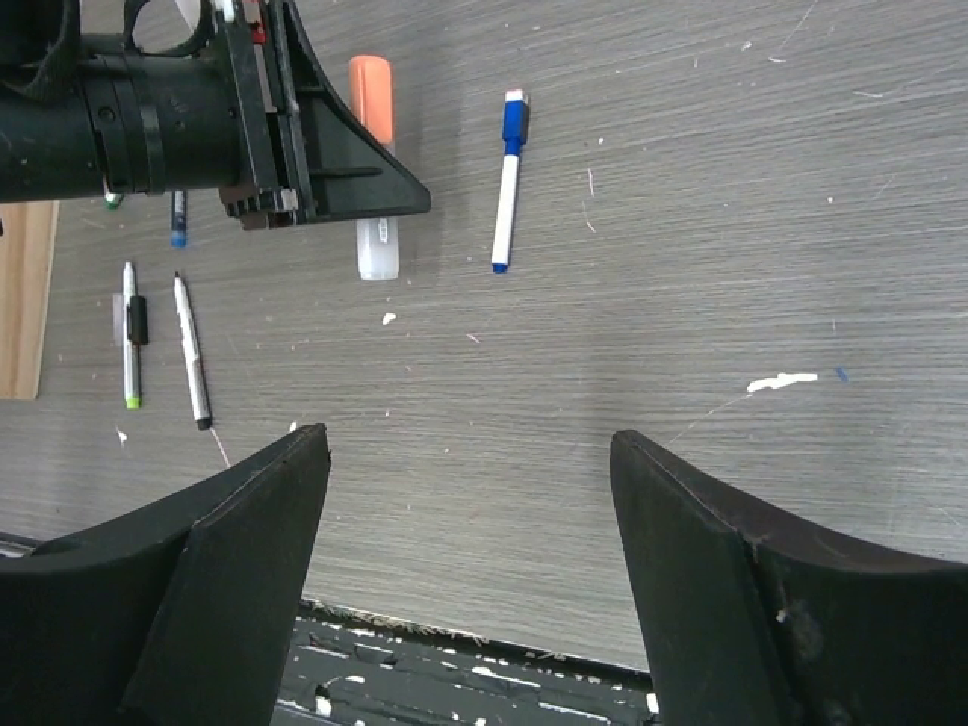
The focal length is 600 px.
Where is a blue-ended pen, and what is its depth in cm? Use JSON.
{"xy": [516, 102], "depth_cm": 35.2}
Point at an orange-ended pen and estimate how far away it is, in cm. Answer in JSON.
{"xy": [371, 74], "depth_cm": 30.8}
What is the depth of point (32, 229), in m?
0.552
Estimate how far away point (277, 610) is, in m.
0.113
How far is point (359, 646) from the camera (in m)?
0.380
